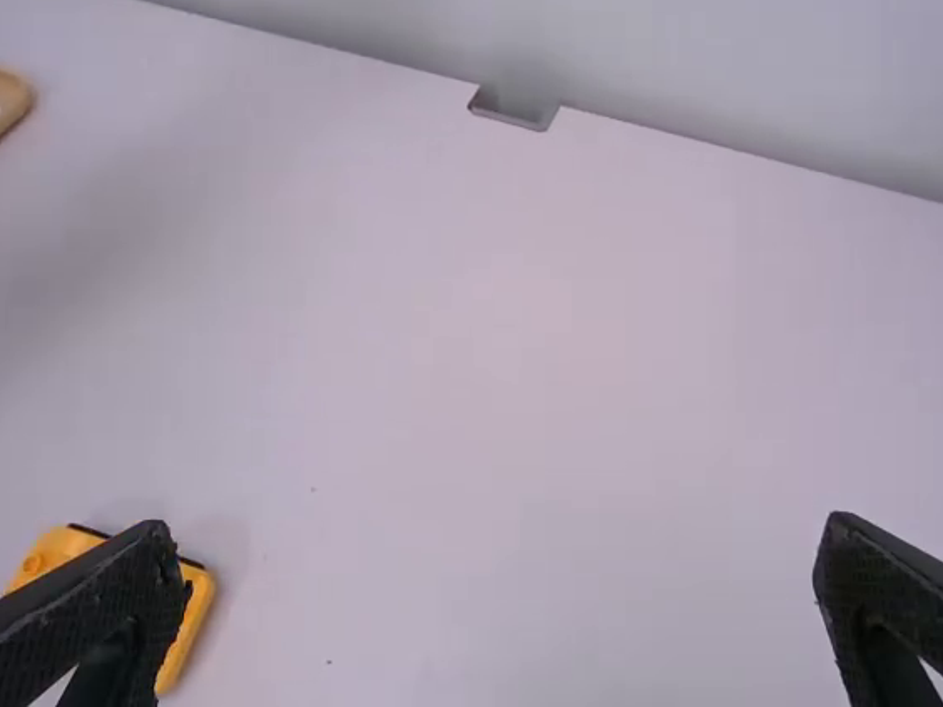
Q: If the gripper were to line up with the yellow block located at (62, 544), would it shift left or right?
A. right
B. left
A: B
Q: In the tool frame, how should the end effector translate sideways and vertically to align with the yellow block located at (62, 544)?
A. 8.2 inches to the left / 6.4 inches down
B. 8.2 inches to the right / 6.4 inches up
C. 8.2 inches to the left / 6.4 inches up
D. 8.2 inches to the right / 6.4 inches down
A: A
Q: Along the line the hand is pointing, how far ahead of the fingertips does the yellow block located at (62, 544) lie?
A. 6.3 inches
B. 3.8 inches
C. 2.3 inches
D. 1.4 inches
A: A
